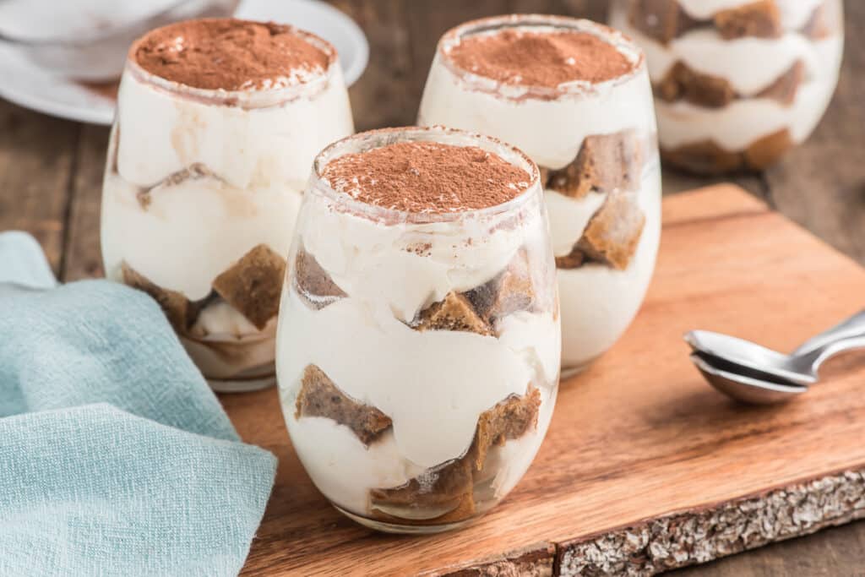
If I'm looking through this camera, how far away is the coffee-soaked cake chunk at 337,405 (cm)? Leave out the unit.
53.8
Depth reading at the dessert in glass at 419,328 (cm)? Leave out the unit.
51.6
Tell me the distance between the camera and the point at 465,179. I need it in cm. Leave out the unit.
53.2
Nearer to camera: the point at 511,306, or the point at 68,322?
point at 511,306
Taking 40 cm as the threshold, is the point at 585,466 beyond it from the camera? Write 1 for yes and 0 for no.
1
